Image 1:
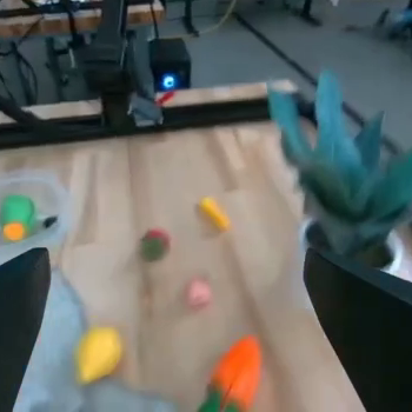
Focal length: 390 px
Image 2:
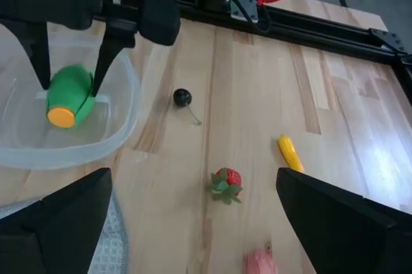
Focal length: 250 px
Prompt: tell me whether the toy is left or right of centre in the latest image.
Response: left

